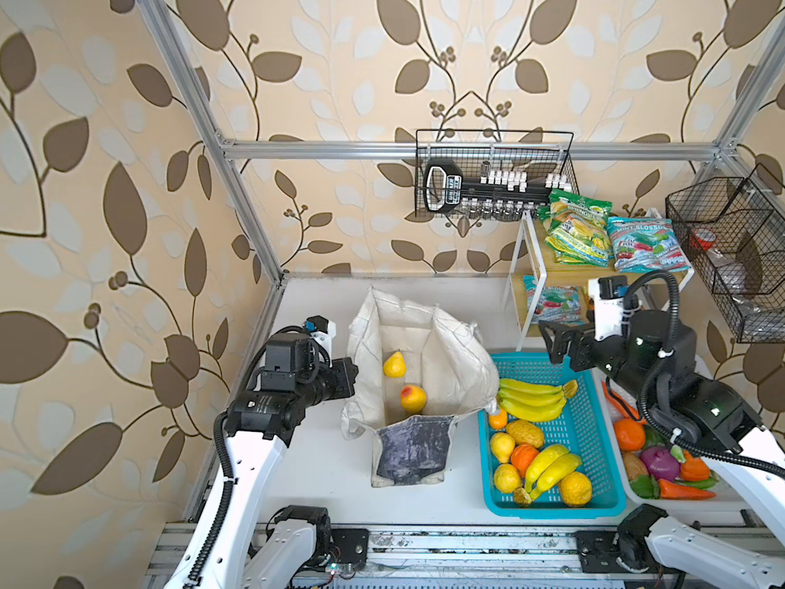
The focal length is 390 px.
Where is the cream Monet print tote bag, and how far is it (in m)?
(451, 357), 0.840 m
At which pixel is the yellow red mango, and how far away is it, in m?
(413, 398), 0.897 m
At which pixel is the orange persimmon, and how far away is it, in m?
(523, 455), 0.814 m
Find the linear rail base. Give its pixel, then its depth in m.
(314, 560), 0.690 m
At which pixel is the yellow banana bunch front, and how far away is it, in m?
(551, 465), 0.786 m
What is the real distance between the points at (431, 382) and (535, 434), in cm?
27.7
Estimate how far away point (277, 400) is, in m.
0.509
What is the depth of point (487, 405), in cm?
71.3
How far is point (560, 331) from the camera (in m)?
0.572
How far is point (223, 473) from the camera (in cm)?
44.4
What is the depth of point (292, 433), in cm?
53.8
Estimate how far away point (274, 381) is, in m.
0.554
